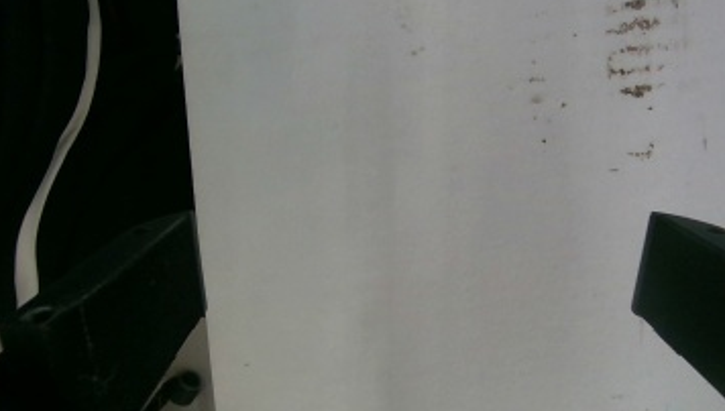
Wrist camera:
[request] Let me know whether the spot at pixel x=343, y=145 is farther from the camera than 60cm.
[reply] nope
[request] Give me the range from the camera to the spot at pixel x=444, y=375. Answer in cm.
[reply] 24.4cm
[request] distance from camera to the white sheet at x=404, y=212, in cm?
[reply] 23.8cm
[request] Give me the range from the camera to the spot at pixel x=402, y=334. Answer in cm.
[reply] 24.3cm
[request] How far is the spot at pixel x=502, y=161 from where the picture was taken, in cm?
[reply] 23.4cm
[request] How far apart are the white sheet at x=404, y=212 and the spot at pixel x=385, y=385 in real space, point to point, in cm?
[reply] 9.7cm
